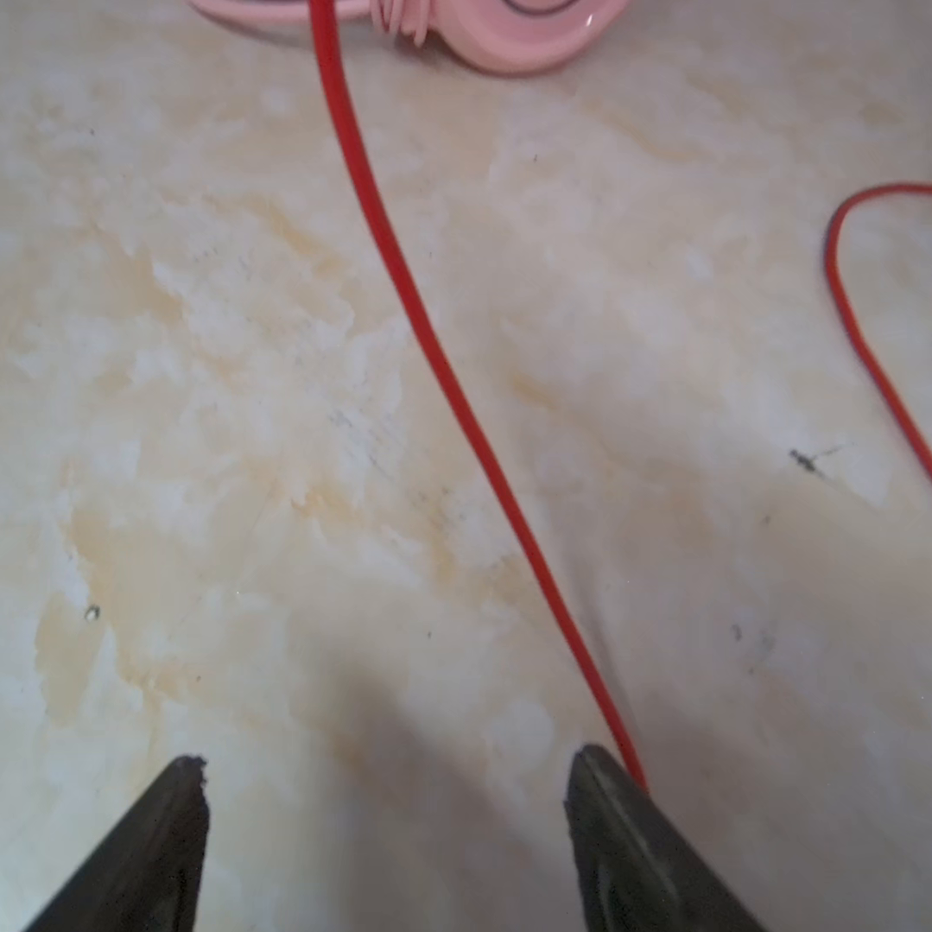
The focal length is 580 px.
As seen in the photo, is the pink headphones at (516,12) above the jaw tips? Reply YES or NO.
YES.
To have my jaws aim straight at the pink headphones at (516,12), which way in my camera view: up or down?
Up.
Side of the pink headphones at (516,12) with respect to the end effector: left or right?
Right.
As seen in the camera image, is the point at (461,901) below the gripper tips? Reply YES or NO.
YES.
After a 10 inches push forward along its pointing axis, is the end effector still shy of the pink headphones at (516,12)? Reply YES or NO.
NO.
